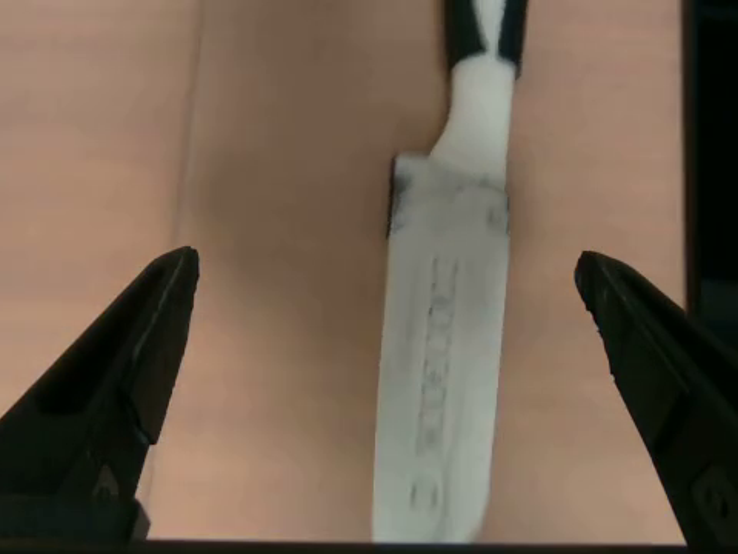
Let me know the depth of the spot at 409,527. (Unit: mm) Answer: Approx. 185 mm
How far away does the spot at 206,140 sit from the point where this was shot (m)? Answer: Approx. 0.216 m
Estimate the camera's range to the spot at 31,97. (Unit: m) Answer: Approx. 0.218 m
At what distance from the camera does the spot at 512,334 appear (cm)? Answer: Approx. 20.3 cm
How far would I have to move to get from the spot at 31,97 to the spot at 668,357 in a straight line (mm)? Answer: Approx. 258 mm
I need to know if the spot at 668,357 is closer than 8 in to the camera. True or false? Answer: True
